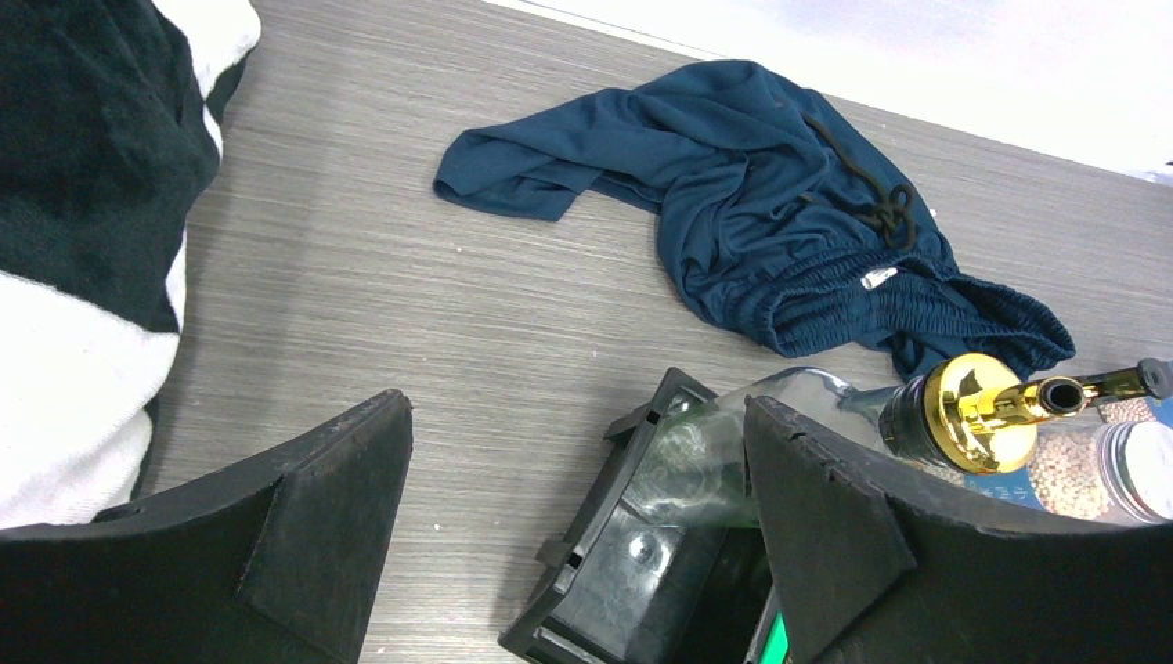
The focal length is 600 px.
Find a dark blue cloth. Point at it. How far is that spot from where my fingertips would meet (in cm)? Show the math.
Where the fingertips would meet: at (576, 407), depth: about 14.9 cm
Dark blue cloth: at (697, 145), depth: about 46.0 cm
Forward = object depth - fingertip depth = 46.0 - 14.9 = 31.1 cm
Right of the fingertips: about 8.8 cm
Down from the fingertips: about -16.4 cm
Straight-line distance = sqrt(forward^2 + right^2 + down^2) = sqrt(31.1^2 + 8.8^2 + (-16.4)^2) = 36.2 cm
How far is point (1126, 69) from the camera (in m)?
0.557
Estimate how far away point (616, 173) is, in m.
0.468
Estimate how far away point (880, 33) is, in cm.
53.0
